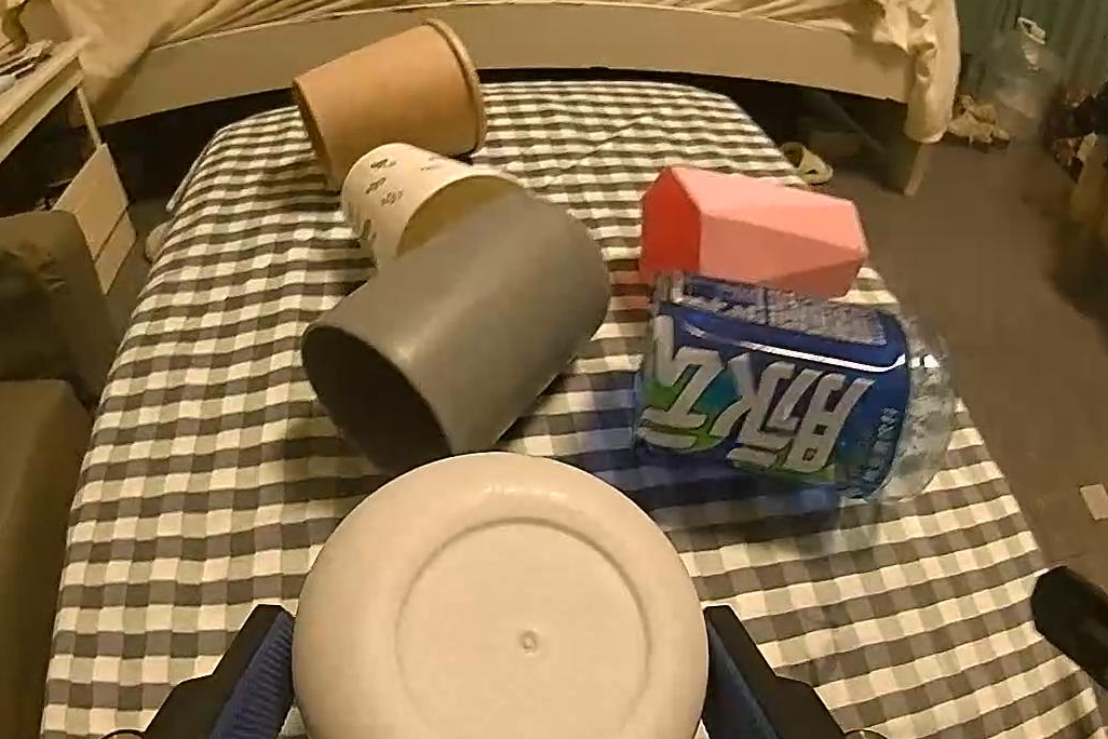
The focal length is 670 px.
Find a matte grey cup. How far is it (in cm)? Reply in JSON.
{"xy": [447, 345], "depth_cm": 19.7}
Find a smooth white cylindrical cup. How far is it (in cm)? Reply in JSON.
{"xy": [405, 193], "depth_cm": 24.9}
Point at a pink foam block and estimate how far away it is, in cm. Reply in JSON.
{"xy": [741, 228], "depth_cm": 24.8}
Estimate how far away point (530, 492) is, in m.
0.101
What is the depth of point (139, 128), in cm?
128.6
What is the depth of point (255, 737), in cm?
9.1
